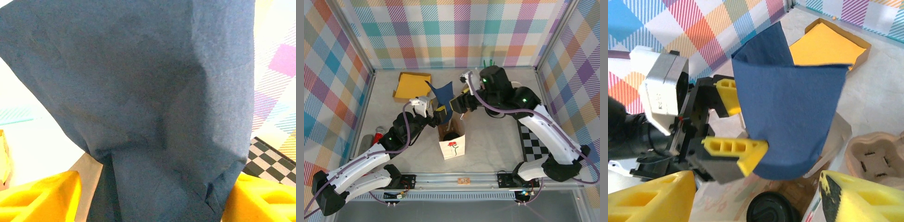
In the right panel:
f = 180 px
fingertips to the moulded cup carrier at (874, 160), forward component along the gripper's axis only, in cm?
~22.8cm.
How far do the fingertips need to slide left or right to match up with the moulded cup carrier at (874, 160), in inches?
Right by 9.9in.
